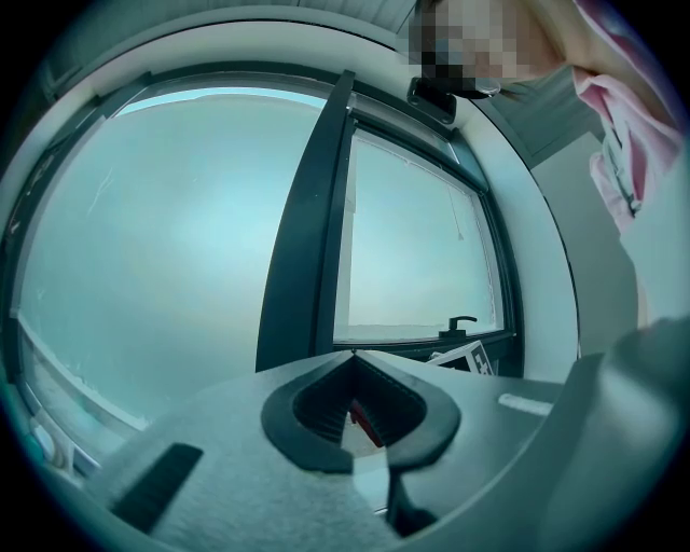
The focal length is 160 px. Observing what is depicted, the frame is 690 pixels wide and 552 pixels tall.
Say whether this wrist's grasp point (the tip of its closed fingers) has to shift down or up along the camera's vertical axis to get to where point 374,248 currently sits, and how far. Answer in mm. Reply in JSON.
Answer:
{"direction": "up", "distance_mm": 123}

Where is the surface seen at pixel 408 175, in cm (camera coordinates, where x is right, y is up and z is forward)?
(25.3, 41.1, 60.0)

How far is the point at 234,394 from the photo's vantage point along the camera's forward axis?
0.175ft

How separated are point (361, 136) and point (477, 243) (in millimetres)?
717

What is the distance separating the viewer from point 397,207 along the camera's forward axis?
1.723 feet

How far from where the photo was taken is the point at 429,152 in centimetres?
55.7

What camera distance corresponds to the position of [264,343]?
0.692 feet

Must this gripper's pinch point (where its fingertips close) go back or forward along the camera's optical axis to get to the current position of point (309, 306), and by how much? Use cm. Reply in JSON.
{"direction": "forward", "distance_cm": 13.7}

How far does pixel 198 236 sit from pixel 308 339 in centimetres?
32.3

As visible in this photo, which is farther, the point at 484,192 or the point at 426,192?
the point at 484,192

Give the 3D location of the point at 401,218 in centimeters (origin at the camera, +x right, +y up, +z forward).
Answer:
(18.1, 18.5, 51.8)

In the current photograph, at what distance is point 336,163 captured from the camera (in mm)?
372

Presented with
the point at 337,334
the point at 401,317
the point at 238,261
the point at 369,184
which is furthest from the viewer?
the point at 369,184

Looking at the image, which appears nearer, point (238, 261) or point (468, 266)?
point (238, 261)

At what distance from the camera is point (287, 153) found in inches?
15.16

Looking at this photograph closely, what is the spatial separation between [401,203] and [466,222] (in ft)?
1.348

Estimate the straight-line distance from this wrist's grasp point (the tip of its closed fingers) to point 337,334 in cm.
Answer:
26.7

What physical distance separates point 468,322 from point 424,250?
325mm

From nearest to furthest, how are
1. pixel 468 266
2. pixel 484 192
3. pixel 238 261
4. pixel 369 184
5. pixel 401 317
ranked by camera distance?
pixel 238 261 → pixel 401 317 → pixel 369 184 → pixel 468 266 → pixel 484 192

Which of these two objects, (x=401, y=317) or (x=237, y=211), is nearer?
(x=237, y=211)

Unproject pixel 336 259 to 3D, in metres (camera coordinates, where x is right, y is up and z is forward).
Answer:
(-0.020, 0.027, 0.312)

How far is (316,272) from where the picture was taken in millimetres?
264

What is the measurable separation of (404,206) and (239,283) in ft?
1.801

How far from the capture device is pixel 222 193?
0.316m

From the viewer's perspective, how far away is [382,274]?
0.439 metres

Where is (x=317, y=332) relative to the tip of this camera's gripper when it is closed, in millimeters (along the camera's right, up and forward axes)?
(-59, -48, 156)

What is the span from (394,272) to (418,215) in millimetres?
268
